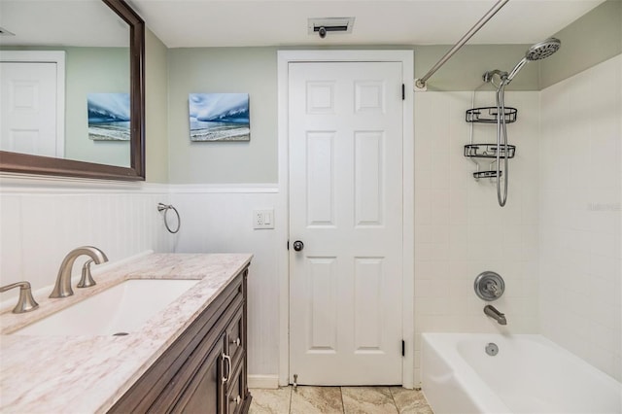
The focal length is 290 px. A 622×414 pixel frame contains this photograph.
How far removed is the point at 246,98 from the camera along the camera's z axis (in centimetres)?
184

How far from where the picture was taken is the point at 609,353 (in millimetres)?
1423

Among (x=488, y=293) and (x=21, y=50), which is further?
(x=488, y=293)

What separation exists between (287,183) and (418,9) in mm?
1200

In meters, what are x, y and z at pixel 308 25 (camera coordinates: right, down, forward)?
(-0.01, -1.05, 1.65)

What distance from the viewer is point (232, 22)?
5.32 ft

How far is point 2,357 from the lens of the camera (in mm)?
609

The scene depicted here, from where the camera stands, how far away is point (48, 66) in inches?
39.5

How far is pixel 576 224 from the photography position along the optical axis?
1.59 meters

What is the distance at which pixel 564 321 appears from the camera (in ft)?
5.53

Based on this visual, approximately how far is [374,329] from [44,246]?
5.77 feet

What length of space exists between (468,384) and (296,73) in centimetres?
196

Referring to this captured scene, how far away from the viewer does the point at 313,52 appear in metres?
1.85

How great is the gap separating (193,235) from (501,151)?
2.07m

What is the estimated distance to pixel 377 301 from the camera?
1.89 metres

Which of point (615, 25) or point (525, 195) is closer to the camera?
point (615, 25)

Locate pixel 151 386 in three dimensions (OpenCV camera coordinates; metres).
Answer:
(-0.38, 0.42, 0.67)

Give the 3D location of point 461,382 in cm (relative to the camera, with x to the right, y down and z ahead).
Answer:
(72, 84, 137)

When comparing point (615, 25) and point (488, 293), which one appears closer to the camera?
point (615, 25)

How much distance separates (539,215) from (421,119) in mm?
984

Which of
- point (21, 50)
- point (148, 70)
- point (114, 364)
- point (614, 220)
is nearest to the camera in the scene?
point (114, 364)

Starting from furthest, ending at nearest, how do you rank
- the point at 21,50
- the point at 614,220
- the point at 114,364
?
the point at 614,220 > the point at 21,50 > the point at 114,364

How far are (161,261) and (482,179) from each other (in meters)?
1.98
